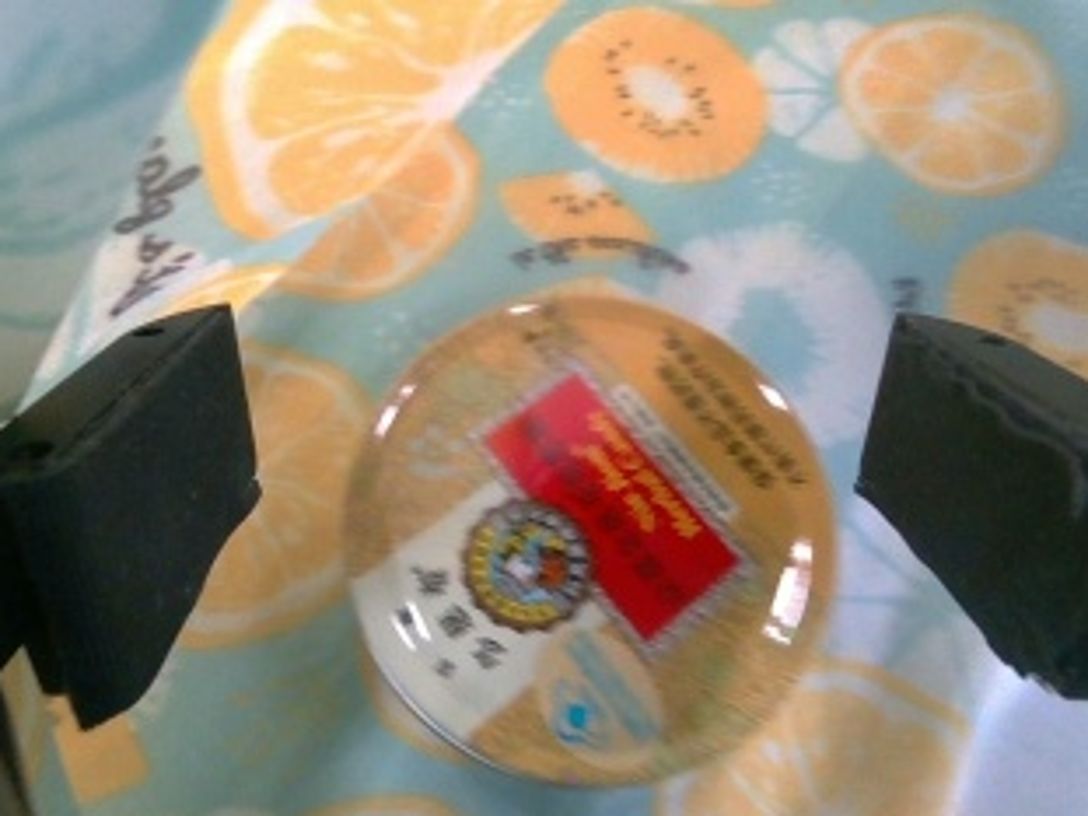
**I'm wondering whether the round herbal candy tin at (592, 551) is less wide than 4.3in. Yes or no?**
yes

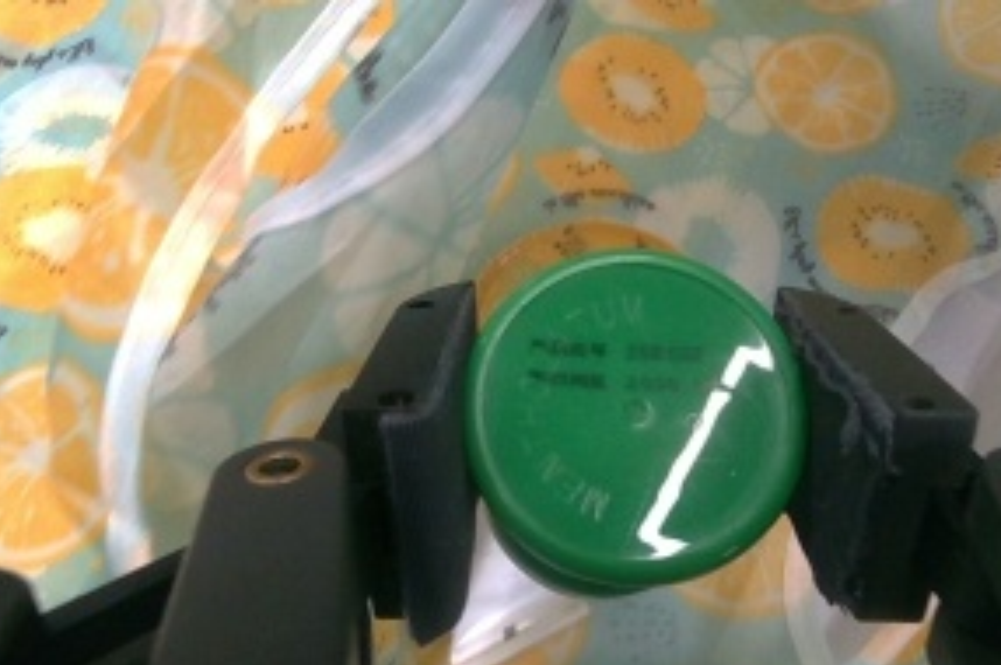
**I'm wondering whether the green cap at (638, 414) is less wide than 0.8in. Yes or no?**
no

